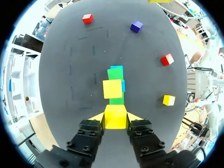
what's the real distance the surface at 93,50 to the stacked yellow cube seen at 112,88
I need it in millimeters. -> approx 152 mm
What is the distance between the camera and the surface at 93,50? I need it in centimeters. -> The depth is 20.3 cm.
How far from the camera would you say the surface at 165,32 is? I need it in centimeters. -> Roughly 19.8 cm from the viewpoint.
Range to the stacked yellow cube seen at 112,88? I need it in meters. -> Approximately 0.120 m.
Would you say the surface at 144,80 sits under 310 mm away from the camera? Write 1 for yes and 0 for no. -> 1
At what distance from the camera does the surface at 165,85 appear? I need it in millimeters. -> It's roughly 210 mm from the lens.
